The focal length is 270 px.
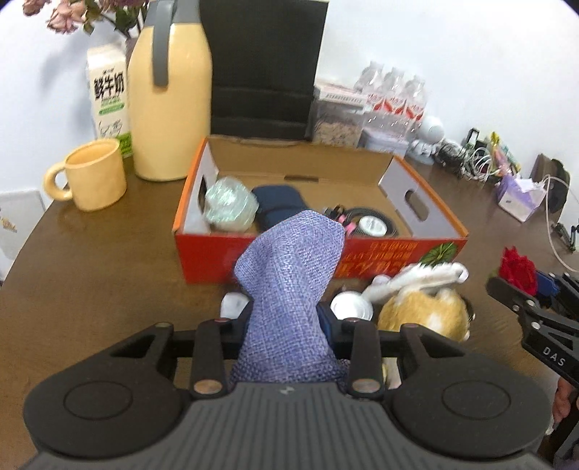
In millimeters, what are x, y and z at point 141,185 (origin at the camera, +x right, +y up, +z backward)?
(-234, 90, -382)

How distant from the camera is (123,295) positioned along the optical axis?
236 mm

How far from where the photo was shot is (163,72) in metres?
0.268

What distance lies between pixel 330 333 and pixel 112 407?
83mm

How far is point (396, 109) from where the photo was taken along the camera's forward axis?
562mm

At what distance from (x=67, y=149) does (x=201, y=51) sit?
1.734 feet

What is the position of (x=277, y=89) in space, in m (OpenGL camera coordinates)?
(-0.019, 0.288, -0.457)

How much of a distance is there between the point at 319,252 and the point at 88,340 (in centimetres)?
22.6

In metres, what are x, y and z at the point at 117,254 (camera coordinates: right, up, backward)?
(-0.200, -0.015, -0.272)

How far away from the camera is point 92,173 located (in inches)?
11.34

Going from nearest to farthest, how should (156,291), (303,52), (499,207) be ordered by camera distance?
1. (156,291)
2. (303,52)
3. (499,207)

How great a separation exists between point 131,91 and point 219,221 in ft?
0.821

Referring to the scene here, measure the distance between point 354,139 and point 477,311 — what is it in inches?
16.04

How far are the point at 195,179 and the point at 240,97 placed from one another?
268 mm

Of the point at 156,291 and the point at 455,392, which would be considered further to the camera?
the point at 156,291

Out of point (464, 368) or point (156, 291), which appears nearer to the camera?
point (464, 368)

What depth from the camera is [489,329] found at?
260mm

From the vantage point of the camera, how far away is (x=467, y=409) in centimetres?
4.3

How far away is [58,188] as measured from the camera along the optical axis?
0.303 m

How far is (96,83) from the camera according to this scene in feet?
1.044

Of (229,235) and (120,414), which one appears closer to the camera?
(120,414)

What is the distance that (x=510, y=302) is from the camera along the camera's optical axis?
0.166 m

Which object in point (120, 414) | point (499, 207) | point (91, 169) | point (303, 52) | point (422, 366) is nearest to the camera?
point (120, 414)
